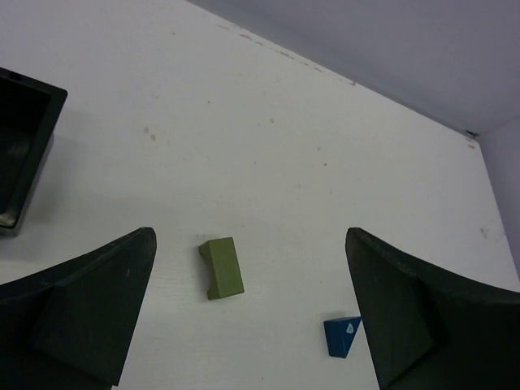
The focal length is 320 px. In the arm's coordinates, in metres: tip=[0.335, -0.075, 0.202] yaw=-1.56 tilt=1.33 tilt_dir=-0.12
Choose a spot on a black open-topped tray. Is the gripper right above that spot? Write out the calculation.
Black open-topped tray: at (31, 103)
Where the gripper would land: (158, 302)
Gap right in the picture ≈ -0.136 m
Gap up in the picture ≈ 0.141 m
Picture right, in the arm's axes = (cos(yaw), sin(yaw)) = (cos(-1.56), sin(-1.56)) = (0.011, -1.000)
Picture up, in the arm's axes = (-sin(yaw), cos(yaw)) = (1.000, 0.011)
Move = gap right * picture right + gap up * picture up = -0.136 * (0.011, -1.000) + 0.141 * (1.000, 0.011) = (0.140, 0.138) m
Target = tip + move = (0.335, -0.075) + (0.140, 0.138) = (0.475, 0.063) m
Length of the move = sqrt(0.140^2 + 0.138^2) = 0.197 m
Lined up (within 0.02 m)? 0.197 >= 0.02, so no
